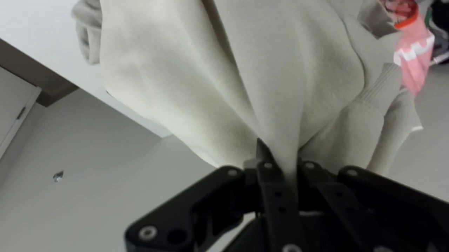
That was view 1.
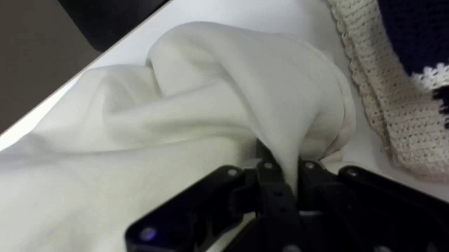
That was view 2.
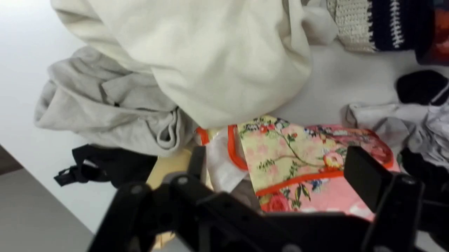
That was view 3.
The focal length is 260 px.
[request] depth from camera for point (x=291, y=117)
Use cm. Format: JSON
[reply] {"estimate_cm": 58.0}
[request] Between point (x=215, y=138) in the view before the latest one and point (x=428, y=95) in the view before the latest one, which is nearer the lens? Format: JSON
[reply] {"estimate": "point (x=215, y=138) in the view before the latest one"}
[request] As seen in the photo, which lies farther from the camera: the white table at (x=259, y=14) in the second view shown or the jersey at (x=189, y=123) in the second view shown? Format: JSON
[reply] {"estimate": "white table"}
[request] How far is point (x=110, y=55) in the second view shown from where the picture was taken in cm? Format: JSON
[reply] {"estimate_cm": 32.0}
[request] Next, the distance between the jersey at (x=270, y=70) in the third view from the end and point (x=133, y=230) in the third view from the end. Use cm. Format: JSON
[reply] {"estimate_cm": 10.7}
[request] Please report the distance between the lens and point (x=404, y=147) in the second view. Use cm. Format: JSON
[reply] {"estimate_cm": 27.8}
